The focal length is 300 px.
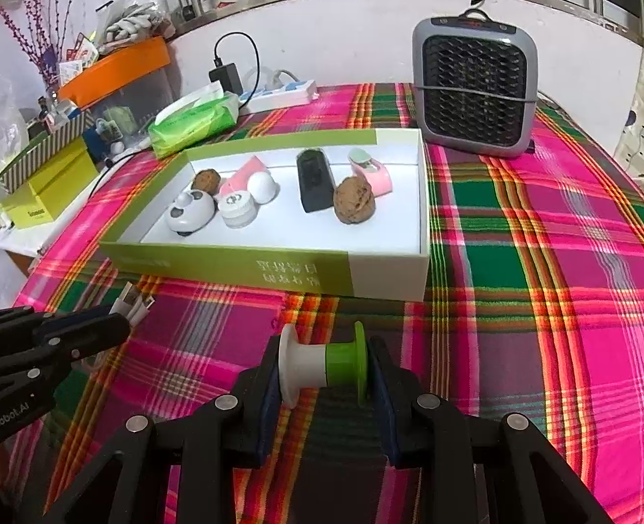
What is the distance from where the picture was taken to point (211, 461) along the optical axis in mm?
55

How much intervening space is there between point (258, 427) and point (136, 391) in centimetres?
12.3

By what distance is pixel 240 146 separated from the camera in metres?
0.271

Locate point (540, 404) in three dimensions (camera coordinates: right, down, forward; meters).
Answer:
(0.103, 0.066, 0.102)

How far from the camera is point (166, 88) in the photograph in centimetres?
55.4

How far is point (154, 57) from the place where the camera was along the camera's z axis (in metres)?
0.460

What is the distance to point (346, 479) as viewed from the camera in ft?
0.333

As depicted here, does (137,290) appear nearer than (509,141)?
Yes

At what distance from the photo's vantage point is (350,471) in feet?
0.340

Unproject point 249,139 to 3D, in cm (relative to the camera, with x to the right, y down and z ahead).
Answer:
(-6.9, -11.6, 26.4)

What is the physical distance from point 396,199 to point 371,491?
7.38 inches

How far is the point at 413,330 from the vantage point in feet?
0.477

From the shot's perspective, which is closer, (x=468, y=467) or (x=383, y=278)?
(x=468, y=467)

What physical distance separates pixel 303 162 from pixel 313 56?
412 mm

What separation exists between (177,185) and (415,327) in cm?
26.6

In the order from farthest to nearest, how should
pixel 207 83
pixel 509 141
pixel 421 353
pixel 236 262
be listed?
pixel 207 83 > pixel 509 141 > pixel 236 262 > pixel 421 353

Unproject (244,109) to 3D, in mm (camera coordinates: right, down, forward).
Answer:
(-129, -255, 445)

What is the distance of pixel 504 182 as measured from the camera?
214mm

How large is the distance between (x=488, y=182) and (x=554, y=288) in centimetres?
11.3

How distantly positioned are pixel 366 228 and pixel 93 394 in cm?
22.0

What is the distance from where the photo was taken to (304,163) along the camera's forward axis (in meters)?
0.236

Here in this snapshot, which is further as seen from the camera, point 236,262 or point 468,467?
point 236,262

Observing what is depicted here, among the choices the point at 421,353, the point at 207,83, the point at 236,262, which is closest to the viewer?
the point at 421,353
